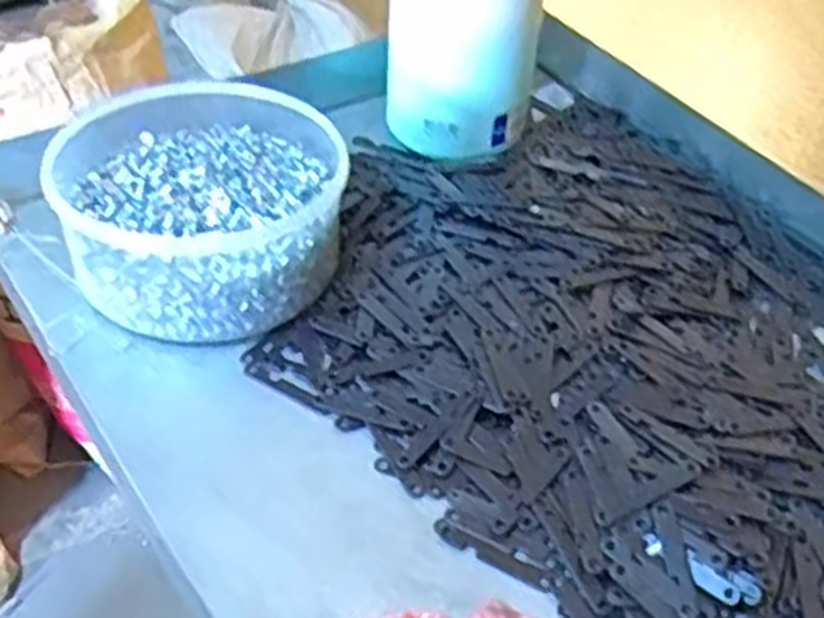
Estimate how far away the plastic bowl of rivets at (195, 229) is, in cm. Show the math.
Edges: (39, 176), (349, 176)
True span ≈ 16.9 cm
Span in pixels = 349 - 39 = 310 px
Focal length ≈ 990 px
Depth = focal length * true span / span in pixels = 990 * 16.9 / 310 = 54.0 cm
